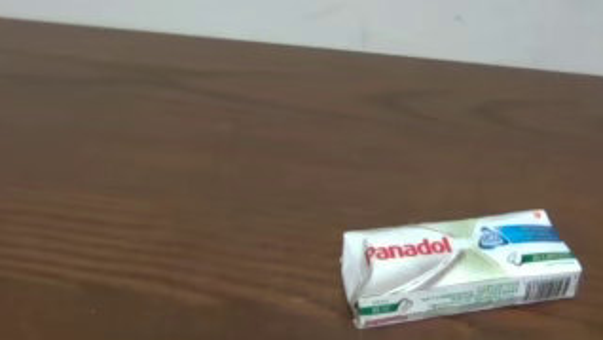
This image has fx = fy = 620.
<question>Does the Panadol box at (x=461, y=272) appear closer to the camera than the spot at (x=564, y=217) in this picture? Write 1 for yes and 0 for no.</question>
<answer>1</answer>
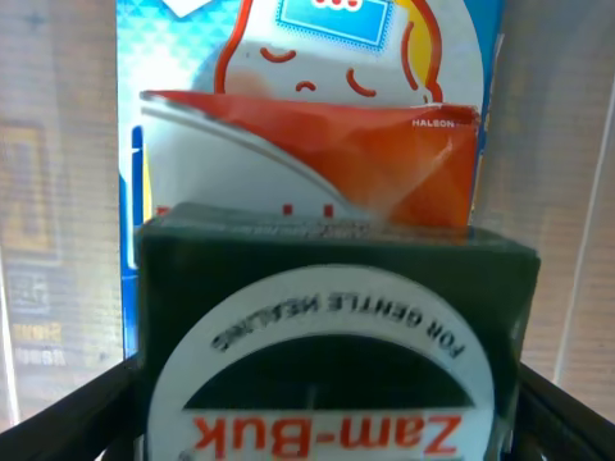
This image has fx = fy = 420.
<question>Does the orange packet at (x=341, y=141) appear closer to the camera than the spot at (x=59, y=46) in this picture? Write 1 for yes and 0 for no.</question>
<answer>1</answer>
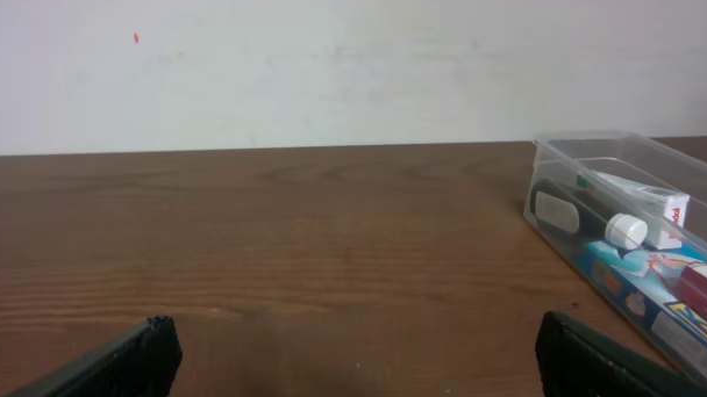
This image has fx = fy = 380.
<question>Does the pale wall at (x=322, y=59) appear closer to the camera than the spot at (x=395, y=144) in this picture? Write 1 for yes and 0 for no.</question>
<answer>1</answer>
